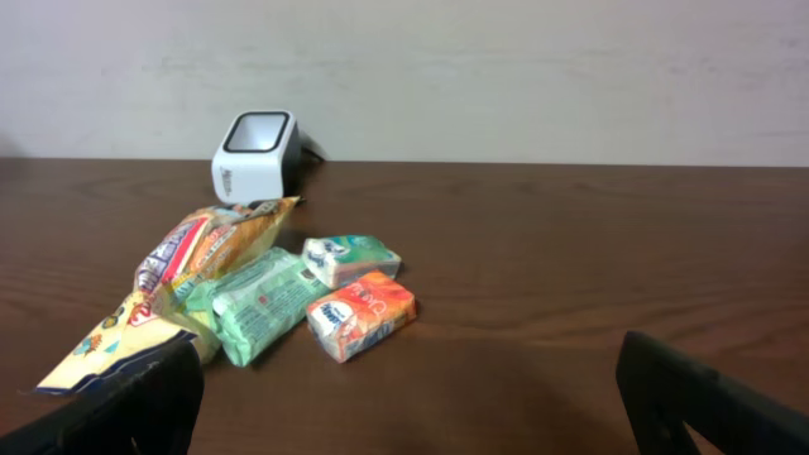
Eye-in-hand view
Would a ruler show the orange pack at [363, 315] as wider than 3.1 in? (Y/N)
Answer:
N
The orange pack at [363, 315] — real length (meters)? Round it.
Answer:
0.08 m
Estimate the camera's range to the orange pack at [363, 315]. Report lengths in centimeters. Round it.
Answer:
30 cm
